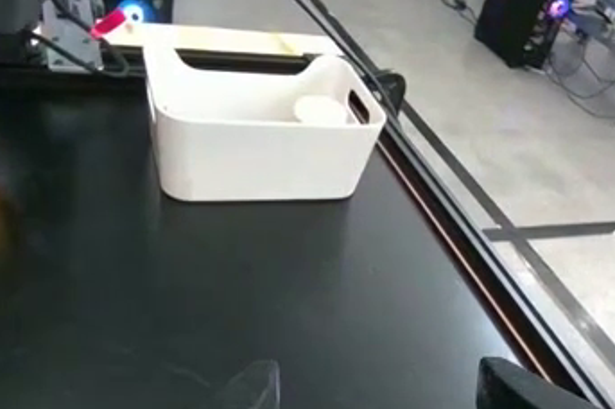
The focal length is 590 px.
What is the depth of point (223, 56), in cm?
67.2
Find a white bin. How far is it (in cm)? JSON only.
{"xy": [241, 151], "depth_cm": 46.7}
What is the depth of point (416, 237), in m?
0.53
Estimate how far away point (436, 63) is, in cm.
323.2
